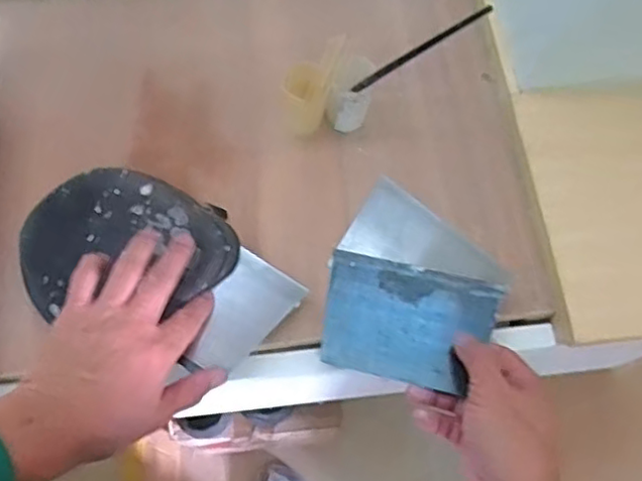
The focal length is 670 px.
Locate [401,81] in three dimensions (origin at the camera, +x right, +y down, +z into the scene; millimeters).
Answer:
(75, -150, 638)

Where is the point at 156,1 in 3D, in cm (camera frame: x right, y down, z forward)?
(-16.4, -24.0, 66.4)

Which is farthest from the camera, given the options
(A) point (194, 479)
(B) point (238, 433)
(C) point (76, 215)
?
(A) point (194, 479)

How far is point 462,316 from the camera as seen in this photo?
1.815ft

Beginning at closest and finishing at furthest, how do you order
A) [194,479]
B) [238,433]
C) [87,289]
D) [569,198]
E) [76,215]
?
[87,289] < [76,215] < [569,198] < [238,433] < [194,479]

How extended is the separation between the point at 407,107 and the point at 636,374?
394 mm

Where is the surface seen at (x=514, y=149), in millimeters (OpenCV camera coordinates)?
(175, -83, 626)

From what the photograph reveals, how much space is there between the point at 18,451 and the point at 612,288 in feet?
1.550

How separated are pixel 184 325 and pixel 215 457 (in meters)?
0.869

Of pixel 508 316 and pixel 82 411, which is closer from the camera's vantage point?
pixel 82 411

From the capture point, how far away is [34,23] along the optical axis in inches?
24.60

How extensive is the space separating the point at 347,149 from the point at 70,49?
11.02 inches

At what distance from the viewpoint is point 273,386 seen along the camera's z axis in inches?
28.78

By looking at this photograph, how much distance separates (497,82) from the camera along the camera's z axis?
0.648 meters

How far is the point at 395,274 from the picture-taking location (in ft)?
1.873

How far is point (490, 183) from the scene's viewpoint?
2.029 feet

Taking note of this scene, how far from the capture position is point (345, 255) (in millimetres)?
574

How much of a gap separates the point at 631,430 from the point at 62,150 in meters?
0.673

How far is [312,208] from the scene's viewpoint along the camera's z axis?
59.0 centimetres

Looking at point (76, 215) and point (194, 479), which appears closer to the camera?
point (76, 215)

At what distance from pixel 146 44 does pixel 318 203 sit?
233 millimetres

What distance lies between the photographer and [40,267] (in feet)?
1.680

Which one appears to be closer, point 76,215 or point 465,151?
point 76,215
